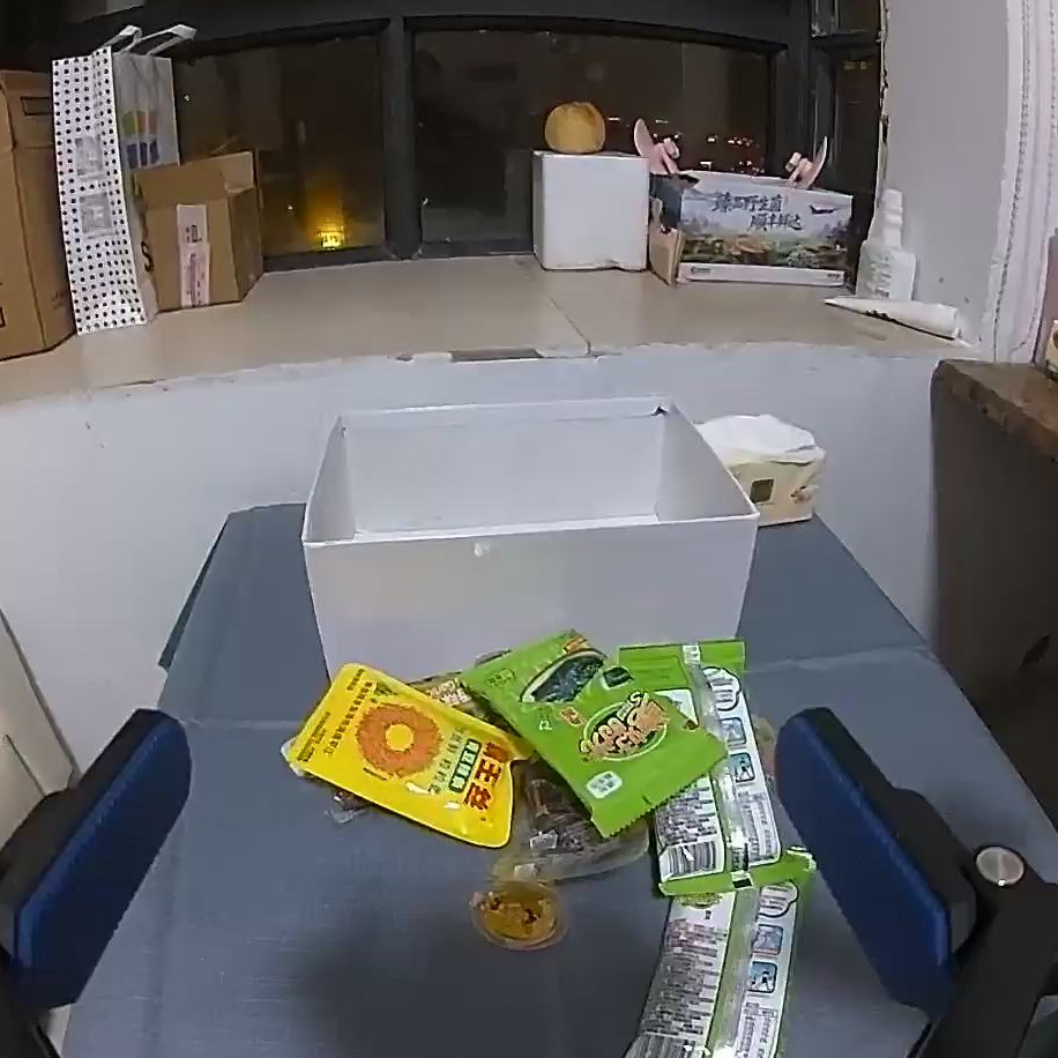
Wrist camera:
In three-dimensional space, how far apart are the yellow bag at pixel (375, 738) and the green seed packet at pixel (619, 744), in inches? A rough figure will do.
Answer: ~5 in
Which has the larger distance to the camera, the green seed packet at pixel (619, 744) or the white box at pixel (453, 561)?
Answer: The white box
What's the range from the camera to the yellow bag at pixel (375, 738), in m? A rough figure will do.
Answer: ~0.39 m
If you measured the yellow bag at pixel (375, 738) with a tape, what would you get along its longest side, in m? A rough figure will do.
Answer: ~0.12 m
